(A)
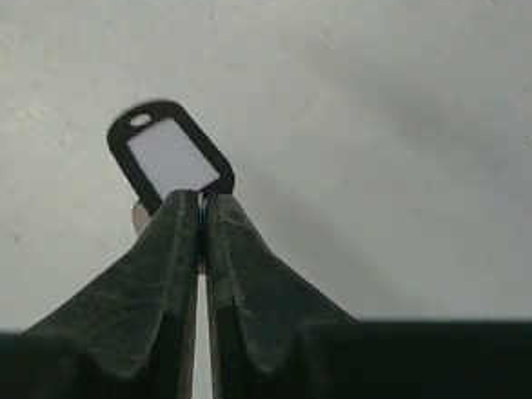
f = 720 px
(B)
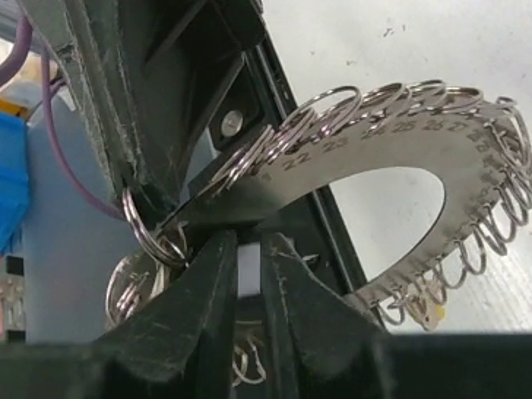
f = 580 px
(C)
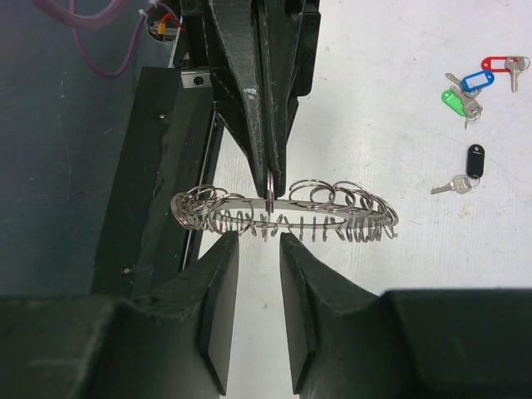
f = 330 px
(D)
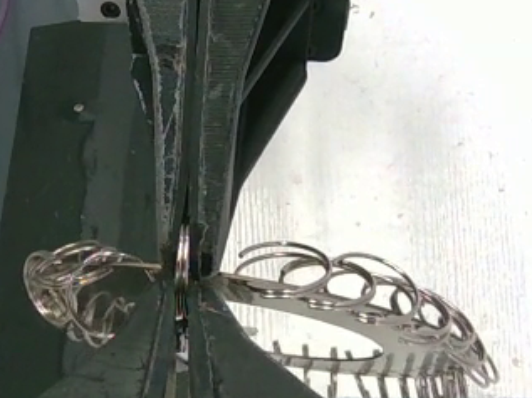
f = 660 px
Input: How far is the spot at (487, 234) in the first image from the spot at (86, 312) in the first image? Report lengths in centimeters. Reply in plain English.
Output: Taking depth into account, the spot at (487, 234) in the first image and the spot at (86, 312) in the first image are 26.7 centimeters apart.
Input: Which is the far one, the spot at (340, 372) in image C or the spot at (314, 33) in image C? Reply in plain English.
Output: Depth comparison of the spot at (340, 372) in image C and the spot at (314, 33) in image C: the farther is the spot at (314, 33) in image C.
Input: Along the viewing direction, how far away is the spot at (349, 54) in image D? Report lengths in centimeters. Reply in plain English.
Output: In camera coordinates, the spot at (349, 54) in image D has a depth of 48.4 centimeters.
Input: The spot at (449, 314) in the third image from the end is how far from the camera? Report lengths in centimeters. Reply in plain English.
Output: The distance between the camera and the spot at (449, 314) in the third image from the end comes out to 39.5 centimeters.
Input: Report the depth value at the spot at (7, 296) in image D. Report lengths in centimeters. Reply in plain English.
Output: The image puts the spot at (7, 296) in image D at a depth of 46.5 centimeters.
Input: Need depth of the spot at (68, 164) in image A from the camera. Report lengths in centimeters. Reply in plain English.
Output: The camera depth at the spot at (68, 164) in image A is 33.0 centimeters.
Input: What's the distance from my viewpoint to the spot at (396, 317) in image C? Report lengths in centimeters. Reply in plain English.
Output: The spot at (396, 317) in image C sits 3.2 centimeters from the camera.
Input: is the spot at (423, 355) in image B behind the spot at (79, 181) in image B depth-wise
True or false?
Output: false
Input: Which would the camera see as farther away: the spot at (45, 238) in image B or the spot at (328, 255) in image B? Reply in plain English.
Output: Of the spot at (45, 238) in image B and the spot at (328, 255) in image B, the one farther from the camera is the spot at (45, 238) in image B.
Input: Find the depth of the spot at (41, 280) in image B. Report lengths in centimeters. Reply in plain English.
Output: The camera is separated from the spot at (41, 280) in image B by 82.7 centimeters.
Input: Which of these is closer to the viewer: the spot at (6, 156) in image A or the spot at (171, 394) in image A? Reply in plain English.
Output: Looking at the spot at (6, 156) in image A and the spot at (171, 394) in image A, the camera sits closer to the spot at (171, 394) in image A.
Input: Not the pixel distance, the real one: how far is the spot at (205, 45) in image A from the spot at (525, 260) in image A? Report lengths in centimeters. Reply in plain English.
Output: The estimated distance from the spot at (525, 260) in image A to the spot at (205, 45) in image A is 17.0 centimeters.
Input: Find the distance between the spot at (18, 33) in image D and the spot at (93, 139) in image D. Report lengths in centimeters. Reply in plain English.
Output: The vector from the spot at (18, 33) in image D to the spot at (93, 139) in image D has a length of 14.1 centimeters.
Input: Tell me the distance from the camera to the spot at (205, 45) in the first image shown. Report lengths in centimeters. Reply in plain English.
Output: The spot at (205, 45) in the first image shown lies at roughly 31.6 centimeters from the camera.
